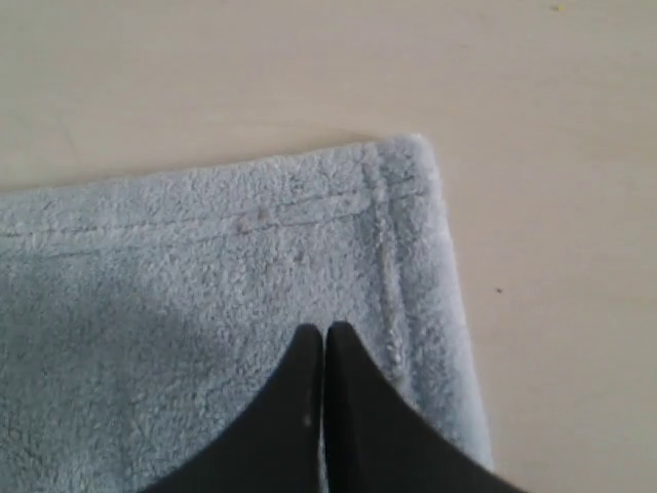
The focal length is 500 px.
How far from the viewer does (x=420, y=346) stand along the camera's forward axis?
14.2 centimetres

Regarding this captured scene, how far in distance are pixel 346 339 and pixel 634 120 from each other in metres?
0.113

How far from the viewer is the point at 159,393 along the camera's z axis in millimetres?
147

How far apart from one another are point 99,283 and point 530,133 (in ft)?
0.459

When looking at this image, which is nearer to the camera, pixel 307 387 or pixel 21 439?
pixel 307 387

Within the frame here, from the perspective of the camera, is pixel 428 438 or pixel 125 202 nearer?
pixel 428 438

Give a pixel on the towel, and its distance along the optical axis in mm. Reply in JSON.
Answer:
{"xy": [205, 258], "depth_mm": 156}

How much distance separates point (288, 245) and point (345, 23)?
0.078 m

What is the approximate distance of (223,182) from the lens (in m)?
0.159

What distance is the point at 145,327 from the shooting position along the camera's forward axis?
151mm

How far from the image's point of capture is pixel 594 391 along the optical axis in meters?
0.135

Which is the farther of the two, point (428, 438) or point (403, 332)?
point (403, 332)

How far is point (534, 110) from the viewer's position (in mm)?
155

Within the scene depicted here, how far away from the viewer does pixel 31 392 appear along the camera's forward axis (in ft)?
0.495

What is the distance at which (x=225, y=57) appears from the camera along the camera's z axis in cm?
17.1

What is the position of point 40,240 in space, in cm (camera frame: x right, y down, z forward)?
(-9.1, 0.5, 16.2)

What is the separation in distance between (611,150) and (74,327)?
0.553ft

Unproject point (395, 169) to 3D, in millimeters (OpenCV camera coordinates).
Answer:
(21, -17, 155)
